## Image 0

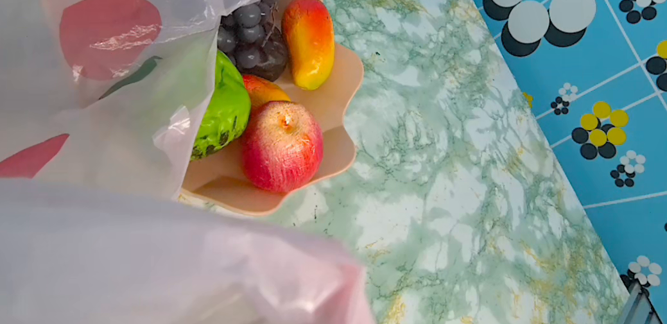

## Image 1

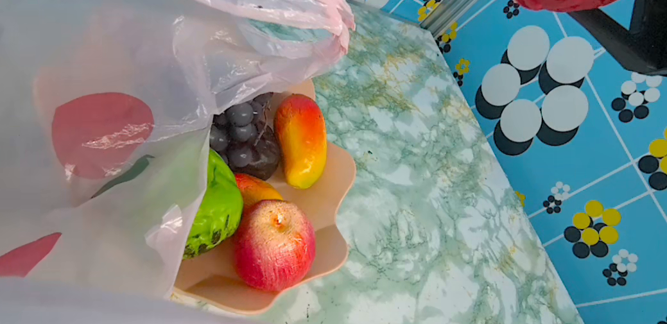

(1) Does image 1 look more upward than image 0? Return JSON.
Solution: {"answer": "yes"}
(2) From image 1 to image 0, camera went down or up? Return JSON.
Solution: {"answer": "down"}
